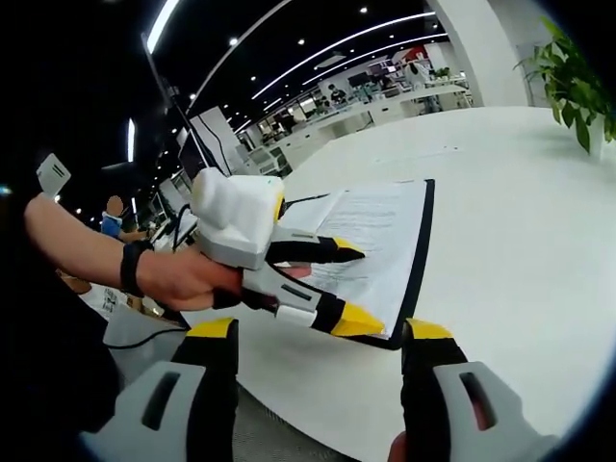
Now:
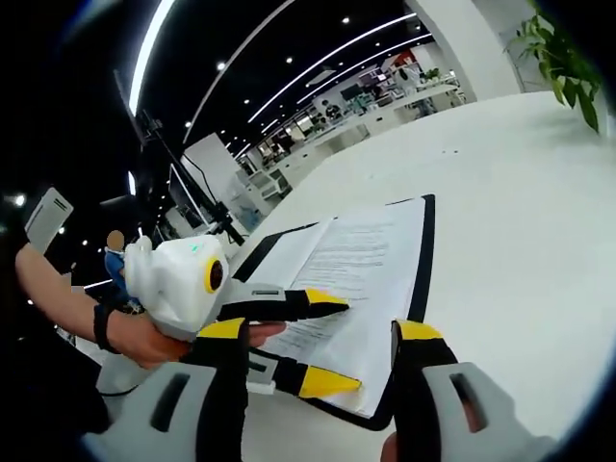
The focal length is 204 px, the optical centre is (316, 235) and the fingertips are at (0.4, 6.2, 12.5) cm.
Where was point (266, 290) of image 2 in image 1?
[302, 234]
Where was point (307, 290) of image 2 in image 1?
[334, 238]
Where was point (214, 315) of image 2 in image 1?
[267, 247]
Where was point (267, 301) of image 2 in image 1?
[305, 242]
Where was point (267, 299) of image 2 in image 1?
[305, 241]
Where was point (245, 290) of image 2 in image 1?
[286, 232]
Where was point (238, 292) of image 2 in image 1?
[280, 233]
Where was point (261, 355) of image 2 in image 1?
[305, 287]
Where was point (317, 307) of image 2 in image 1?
[342, 252]
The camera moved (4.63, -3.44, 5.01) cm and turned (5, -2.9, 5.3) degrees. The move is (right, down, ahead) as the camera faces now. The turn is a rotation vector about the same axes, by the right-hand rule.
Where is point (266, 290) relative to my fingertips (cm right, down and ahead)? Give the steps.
Match in image 1: (302, 234)
Lens distortion: too large to triangulate
Depth by eye ≈ 20.0 cm
Right of the camera ≈ -5.1 cm
Down from the camera ≈ 5.6 cm
Offset = (right, down, depth) − fingertips = (-5.1, 5.6, 20.0) − (0.4, 6.2, 12.5) = (-5.5, -0.6, 7.5) cm
Between the fingers? no
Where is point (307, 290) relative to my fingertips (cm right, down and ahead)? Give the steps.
Match in image 1: (334, 238)
Lens distortion: small
Corrected for the turn = (334, 238) rotated by (-5, 2.9, -5.3) degrees = (346, 254)
Disparity in x = 346 − 307 = 39 px
Pixels from centre = 346 − 316 = 30 px
Depth = (focal length × move right − pixels from centre × move ahead) / disparity = (204 × 4.63 − 30 × 5.01) / 39 = (944.52 − 150.3) / 39 = 794.22 / 39 = 20.4 cm
Right of the camera = (x − centre x) × depth / focal length = (307 − 316) × 20.4 / 204 = -0.9 cm
Down from the camera = (y − centre y) × depth / focal length = (290 − 235) × 20.4 / 204 = 5.5 cm
Offset = (right, down, depth) − fingertips = (-0.9, 5.5, 20.4) − (0.4, 6.2, 12.5) = (-1.3, -0.7, 7.9) cm
Between the fingers? no
